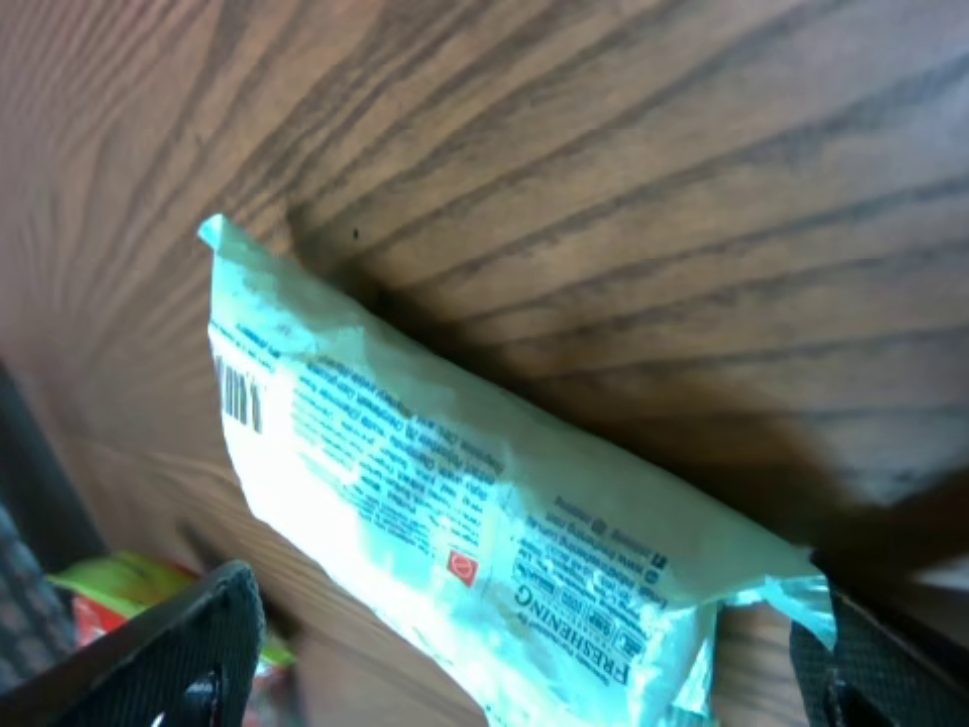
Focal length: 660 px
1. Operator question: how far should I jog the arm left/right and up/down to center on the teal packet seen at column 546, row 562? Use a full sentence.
In the plane at right angles to the fingers, the tool must move to align with the teal packet seen at column 546, row 562 by 0.3 centimeters right and 0.6 centimeters up.
